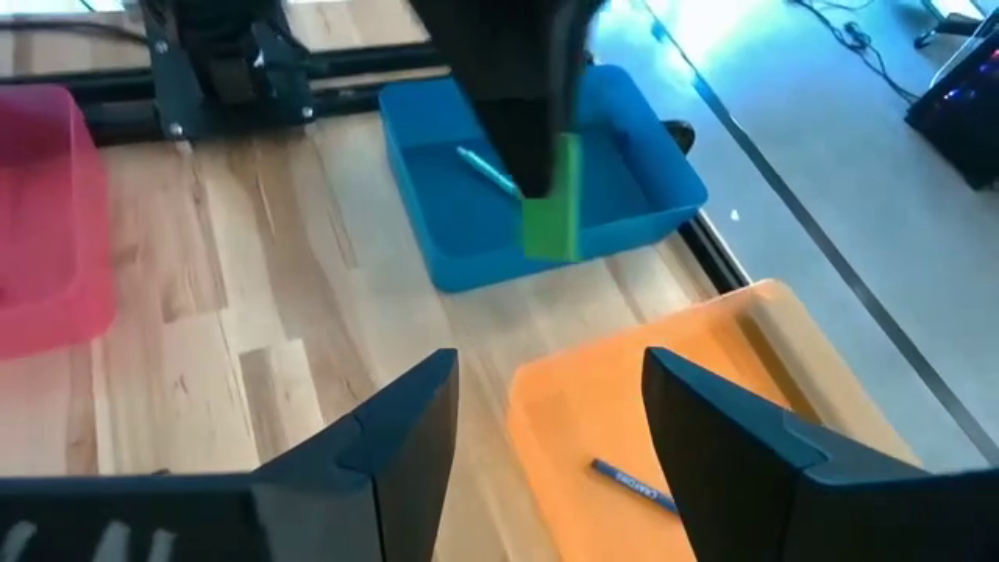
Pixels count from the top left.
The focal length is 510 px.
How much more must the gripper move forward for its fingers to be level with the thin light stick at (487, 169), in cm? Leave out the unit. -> 39.9
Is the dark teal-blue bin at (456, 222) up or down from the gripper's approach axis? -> down
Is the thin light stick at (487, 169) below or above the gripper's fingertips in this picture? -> above
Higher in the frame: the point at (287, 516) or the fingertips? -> the fingertips
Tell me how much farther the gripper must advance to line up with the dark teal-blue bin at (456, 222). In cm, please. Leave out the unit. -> 35.5
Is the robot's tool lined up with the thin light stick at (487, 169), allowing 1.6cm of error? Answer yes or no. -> no
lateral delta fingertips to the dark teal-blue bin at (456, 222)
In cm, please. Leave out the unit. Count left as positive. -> 6.0
